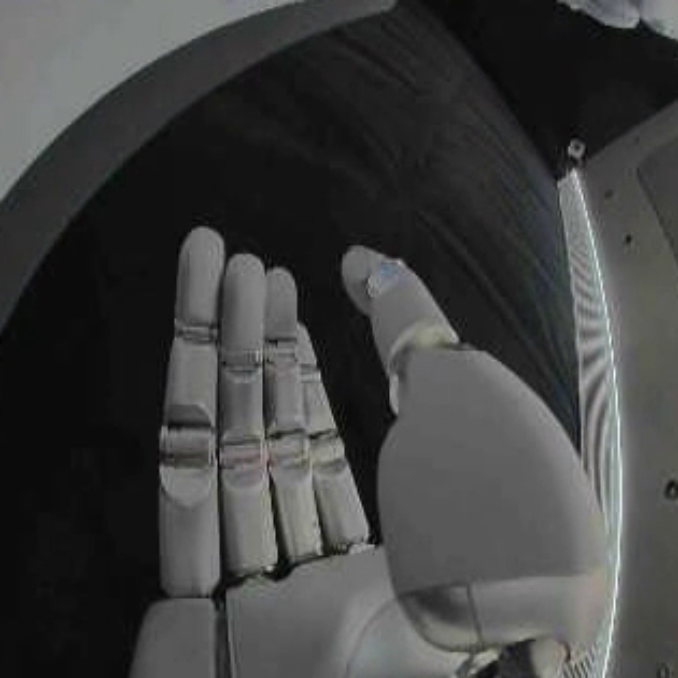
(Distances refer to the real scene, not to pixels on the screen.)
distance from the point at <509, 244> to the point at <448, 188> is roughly 0.400 m
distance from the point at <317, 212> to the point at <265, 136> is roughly 0.232 m
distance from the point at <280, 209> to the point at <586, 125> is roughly 3.052 m
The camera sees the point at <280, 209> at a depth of 0.666 m.
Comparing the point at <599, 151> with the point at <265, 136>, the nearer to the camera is the point at <265, 136>.
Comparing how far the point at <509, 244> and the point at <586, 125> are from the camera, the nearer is the point at <509, 244>.
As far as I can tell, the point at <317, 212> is 0.715 m from the camera.
